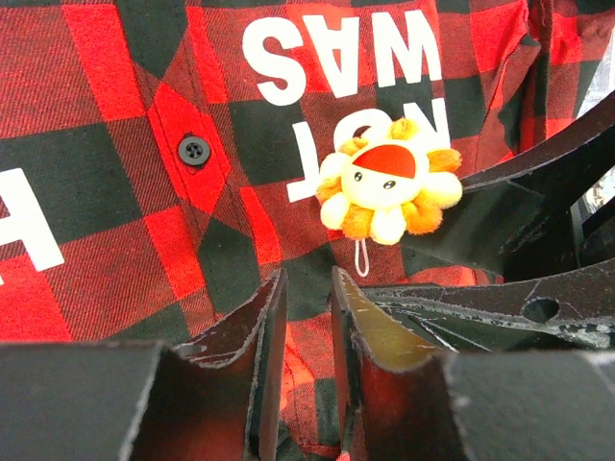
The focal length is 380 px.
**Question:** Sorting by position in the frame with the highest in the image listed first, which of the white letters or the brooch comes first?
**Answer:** The white letters.

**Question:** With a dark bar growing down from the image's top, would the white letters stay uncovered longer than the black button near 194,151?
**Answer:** No.

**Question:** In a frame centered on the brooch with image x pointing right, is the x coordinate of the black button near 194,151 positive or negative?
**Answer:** Negative.

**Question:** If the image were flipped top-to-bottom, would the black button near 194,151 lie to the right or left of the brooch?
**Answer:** Left.

